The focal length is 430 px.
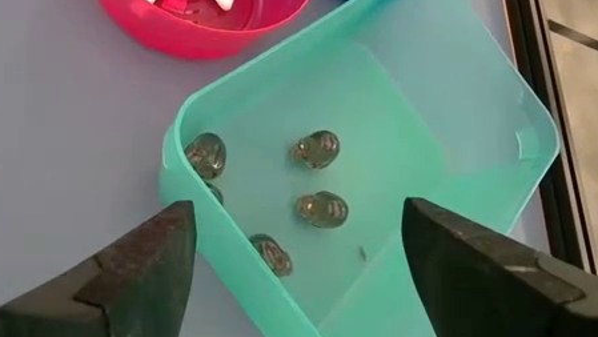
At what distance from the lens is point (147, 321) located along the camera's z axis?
0.07 m

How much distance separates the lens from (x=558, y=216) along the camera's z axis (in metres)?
0.33

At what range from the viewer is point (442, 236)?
3.54 inches

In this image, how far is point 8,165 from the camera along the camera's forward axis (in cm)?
16.4

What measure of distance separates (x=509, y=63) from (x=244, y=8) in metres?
0.15

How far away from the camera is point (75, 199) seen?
0.17m

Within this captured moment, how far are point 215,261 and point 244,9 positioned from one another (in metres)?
0.14

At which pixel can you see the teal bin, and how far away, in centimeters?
(365,207), 25.1 centimeters

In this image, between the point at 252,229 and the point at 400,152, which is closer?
the point at 252,229

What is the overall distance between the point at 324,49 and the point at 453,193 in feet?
0.38

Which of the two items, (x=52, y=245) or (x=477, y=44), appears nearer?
(x=52, y=245)

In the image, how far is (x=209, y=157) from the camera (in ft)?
0.61

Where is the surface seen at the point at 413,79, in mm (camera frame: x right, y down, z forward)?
(71, -56, 279)

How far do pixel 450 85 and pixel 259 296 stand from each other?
177mm

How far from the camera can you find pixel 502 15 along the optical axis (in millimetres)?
380

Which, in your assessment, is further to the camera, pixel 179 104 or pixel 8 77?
pixel 179 104

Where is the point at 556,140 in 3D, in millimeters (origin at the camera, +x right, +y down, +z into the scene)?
(134, -15, 240)

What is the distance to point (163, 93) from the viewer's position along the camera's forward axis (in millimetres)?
206
